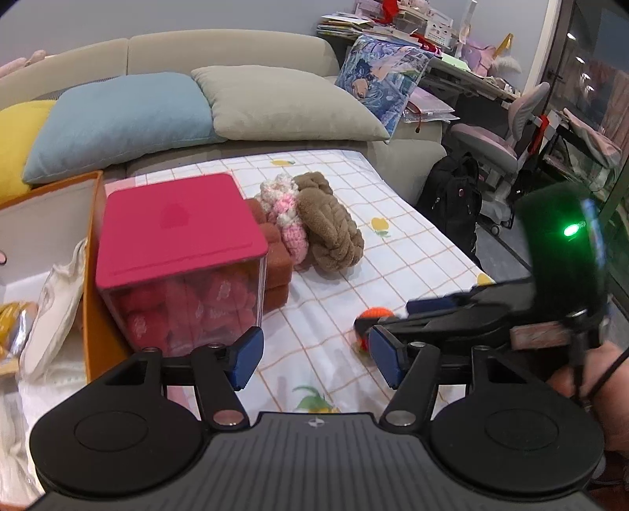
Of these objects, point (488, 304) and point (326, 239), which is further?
point (326, 239)

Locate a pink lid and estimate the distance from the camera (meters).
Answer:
[179, 251], 0.174 meters

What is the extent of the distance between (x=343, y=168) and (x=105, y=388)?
57.1 cm

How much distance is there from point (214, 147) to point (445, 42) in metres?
1.697

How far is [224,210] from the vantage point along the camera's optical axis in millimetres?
213

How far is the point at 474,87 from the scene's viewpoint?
1.182 m

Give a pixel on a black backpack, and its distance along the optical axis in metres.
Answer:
(456, 196), 0.846 metres

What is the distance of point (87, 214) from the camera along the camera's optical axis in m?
0.248

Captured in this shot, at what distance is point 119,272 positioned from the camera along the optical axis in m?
0.152

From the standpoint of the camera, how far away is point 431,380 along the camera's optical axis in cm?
7.5

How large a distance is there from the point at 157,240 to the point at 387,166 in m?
0.769

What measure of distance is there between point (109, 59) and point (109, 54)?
29 millimetres

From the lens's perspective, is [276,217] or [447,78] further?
[447,78]

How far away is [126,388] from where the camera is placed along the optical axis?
62mm

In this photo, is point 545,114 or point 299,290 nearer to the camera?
point 299,290

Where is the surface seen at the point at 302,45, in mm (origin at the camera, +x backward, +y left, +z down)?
(-1087, 61, -1010)

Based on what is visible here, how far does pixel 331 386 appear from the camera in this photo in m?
0.246

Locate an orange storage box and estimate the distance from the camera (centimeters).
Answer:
(92,275), 15.2 centimeters

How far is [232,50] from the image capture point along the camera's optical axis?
95.0cm

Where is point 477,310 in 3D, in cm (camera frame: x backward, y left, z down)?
(-14.8, -9.3, 2.7)
